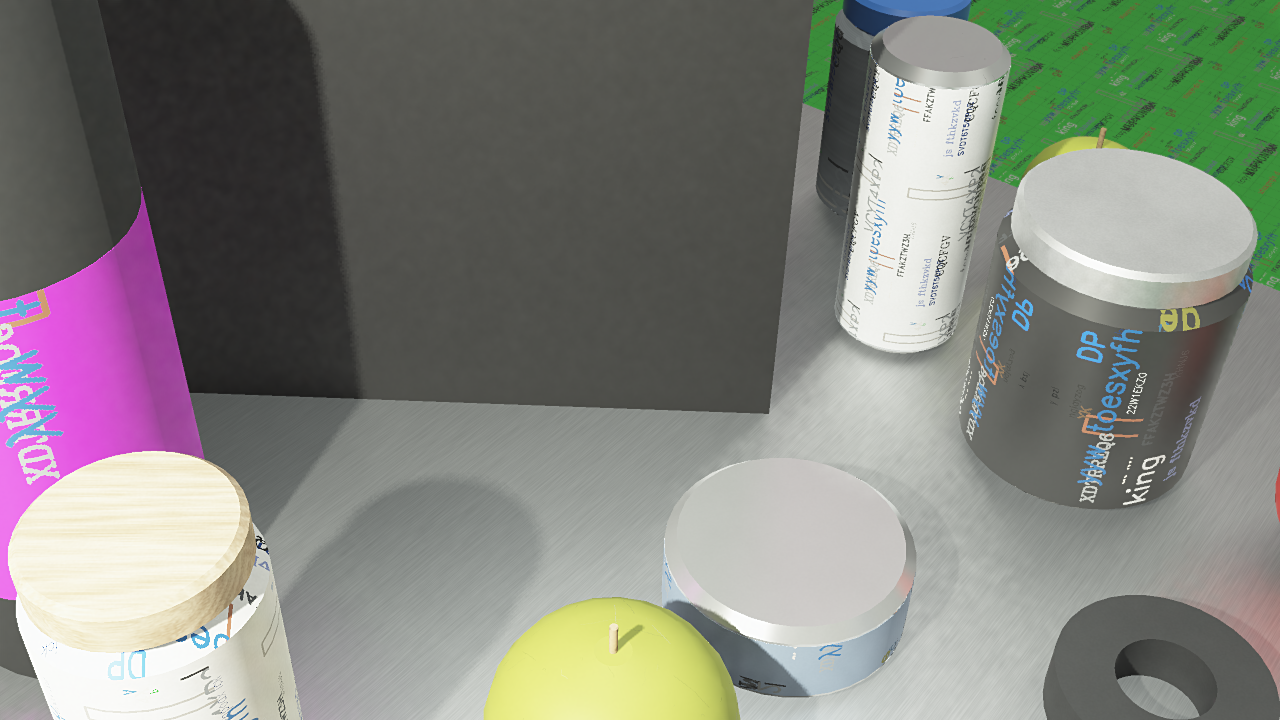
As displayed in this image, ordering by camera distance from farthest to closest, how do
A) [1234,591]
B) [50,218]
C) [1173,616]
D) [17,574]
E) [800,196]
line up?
[800,196] > [1234,591] > [1173,616] > [50,218] > [17,574]

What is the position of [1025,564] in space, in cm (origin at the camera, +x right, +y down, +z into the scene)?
(14.0, 7.4, 53.1)

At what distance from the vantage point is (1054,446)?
20.93 inches

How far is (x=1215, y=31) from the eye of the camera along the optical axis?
2.351 metres

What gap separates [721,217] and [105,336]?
22.0 cm

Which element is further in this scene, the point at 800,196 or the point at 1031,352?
the point at 800,196

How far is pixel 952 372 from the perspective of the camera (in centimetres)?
61.3

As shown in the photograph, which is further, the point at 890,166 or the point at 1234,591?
the point at 890,166

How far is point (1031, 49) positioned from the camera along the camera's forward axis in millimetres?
2289

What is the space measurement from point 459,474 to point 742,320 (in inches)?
4.86

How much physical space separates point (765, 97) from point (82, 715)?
0.288 meters

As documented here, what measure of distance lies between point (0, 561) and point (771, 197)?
28.1cm

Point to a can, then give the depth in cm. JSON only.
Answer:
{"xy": [919, 180], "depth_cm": 56.2}

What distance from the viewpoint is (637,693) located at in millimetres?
400

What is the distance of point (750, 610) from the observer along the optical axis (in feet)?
1.528

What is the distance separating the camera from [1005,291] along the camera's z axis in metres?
0.521

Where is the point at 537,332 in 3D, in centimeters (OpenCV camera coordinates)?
(-4.0, -1.1, 56.6)

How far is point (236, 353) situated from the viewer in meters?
0.578
